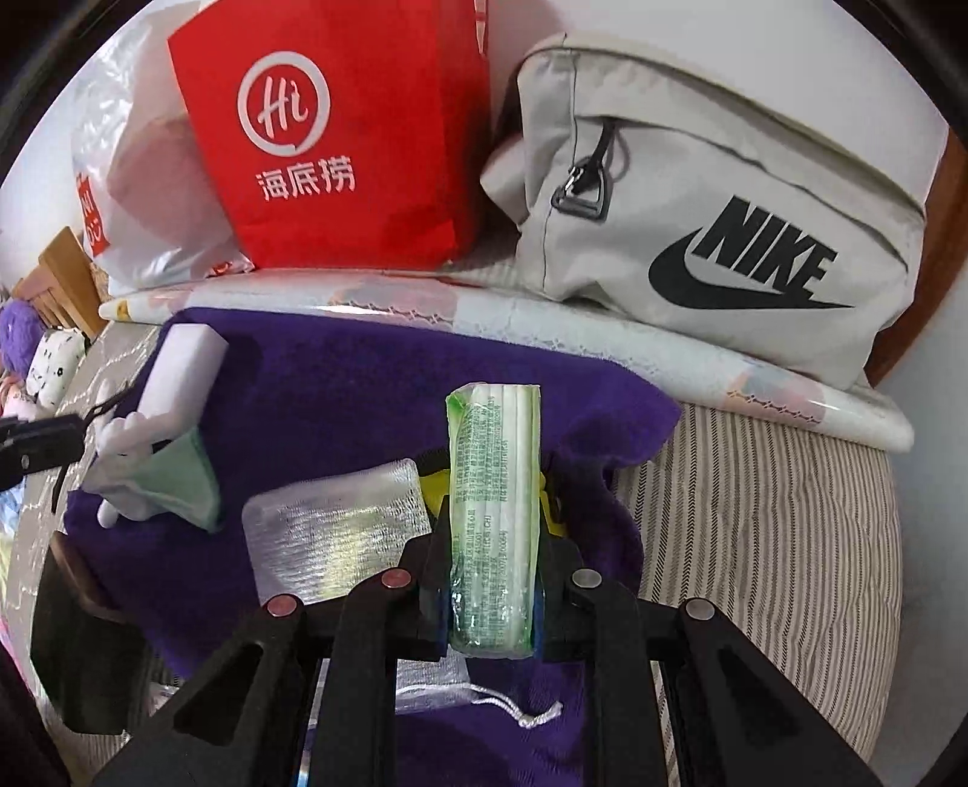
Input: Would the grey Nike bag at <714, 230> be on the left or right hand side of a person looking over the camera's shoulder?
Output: right
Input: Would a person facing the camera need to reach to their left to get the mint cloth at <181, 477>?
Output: no
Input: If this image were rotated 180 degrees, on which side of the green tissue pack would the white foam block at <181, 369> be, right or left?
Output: right
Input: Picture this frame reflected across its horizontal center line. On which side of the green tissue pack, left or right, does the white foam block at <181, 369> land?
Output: left
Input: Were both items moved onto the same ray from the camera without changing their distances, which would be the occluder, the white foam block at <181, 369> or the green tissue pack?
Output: the green tissue pack
